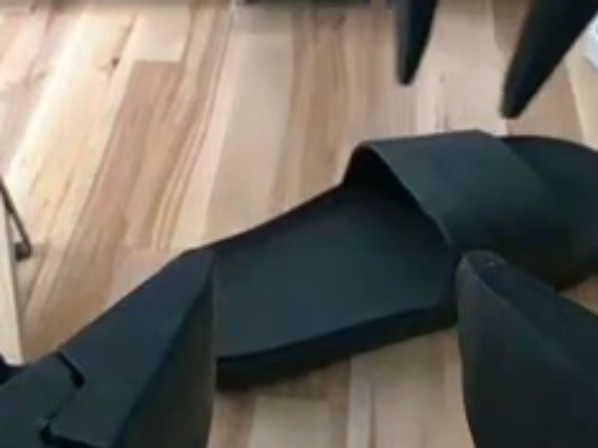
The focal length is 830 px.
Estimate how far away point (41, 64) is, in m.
0.606
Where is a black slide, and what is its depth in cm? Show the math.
Position in the image: (334, 278)
Endpoints: (381, 140), (441, 327)
Apparent span = √((441 − 381)² + (327 − 140)²) = 196 px
True span ≈ 9.5 cm
Distance from the camera = focal length × true span / apparent span = 830 × 9.5 / 196 = 40.2 cm
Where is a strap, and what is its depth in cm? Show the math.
Position in the image: (469, 182)
Endpoints: (387, 141), (567, 247)
Apparent span = √((567 − 387)² + (247 − 141)²) = 209 px
True span ≈ 10.1 cm
Distance from the camera = focal length × true span / apparent span = 830 × 10.1 / 209 = 40.1 cm
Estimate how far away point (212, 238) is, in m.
0.473
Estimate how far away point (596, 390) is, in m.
0.068
